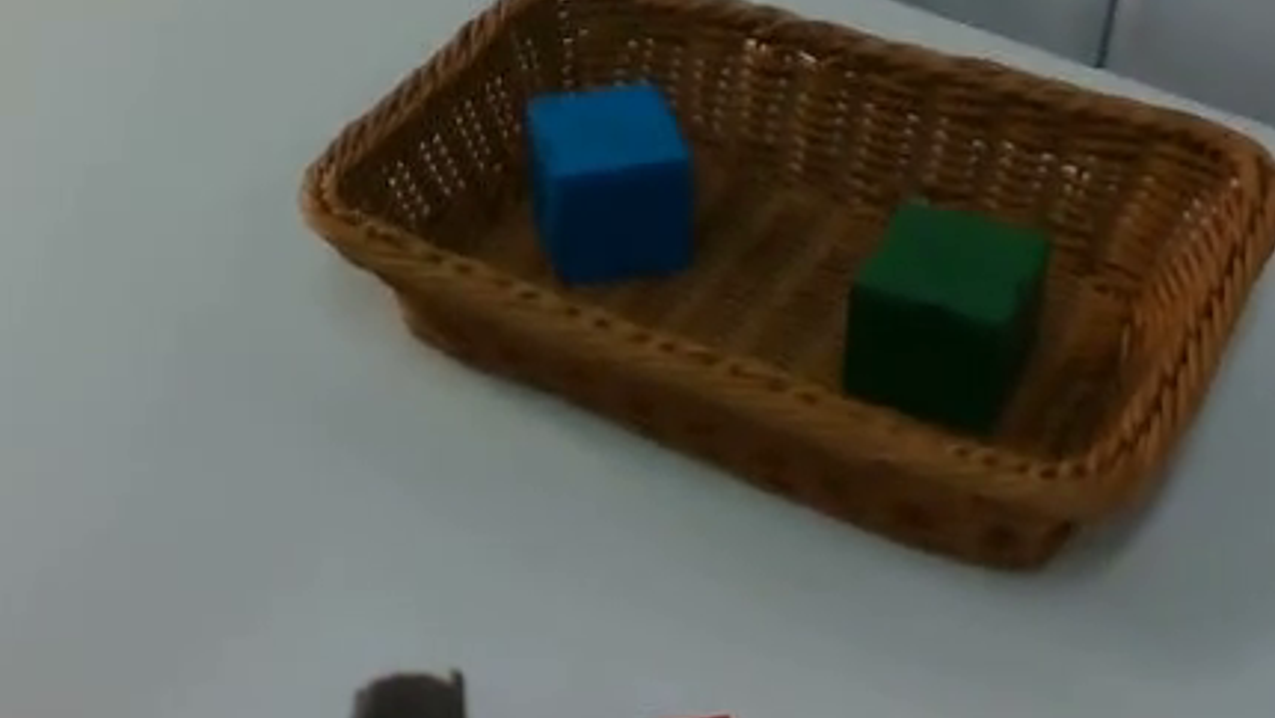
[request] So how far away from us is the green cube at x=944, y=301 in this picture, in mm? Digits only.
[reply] 562
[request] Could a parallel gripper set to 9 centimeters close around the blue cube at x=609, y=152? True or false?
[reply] true
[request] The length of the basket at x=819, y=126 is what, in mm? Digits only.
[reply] 295
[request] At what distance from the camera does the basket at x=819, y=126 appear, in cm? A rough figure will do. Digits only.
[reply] 68
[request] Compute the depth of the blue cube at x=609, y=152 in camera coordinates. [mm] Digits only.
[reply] 633
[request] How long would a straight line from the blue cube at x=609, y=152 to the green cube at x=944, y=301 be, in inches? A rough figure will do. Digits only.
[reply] 5
